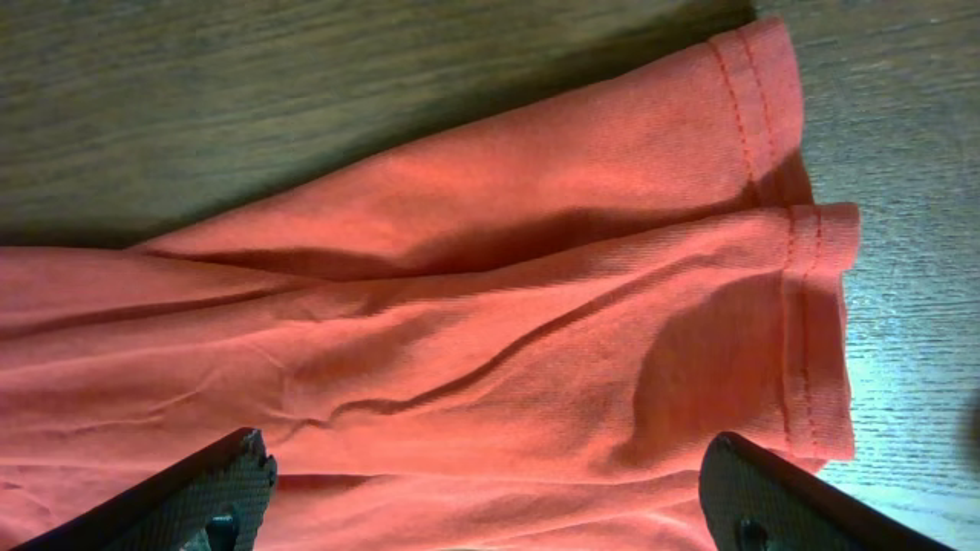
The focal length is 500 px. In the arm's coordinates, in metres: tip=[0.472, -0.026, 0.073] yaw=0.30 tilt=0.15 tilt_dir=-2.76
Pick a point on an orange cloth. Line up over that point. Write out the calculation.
Orange cloth: pixel (495, 316)
Where the gripper would land: (515, 313)
Offset right in the picture ≈ -0.006 m
Offset up in the picture ≈ -0.001 m
Picture right, in the arm's axes = (cos(yaw), sin(yaw)) = (cos(0.30), sin(0.30)) = (0.955, 0.296)
Picture up, in the arm's axes = (-sin(yaw), cos(yaw)) = (-0.296, 0.955)
Move = offset right × picture right + offset up × picture up = -0.006 × (0.955, 0.296) + (-0.001) × (-0.296, 0.955) = (-0.005, -0.003) m
Target = tip + move = (0.472, -0.026) + (-0.005, -0.003) = (0.467, -0.029) m
Distance to move = √((-0.005)² + (-0.003)²) = 0.006 m
Lined up before moving (within 0.02 m)? 0.006 < 0.02, so yes
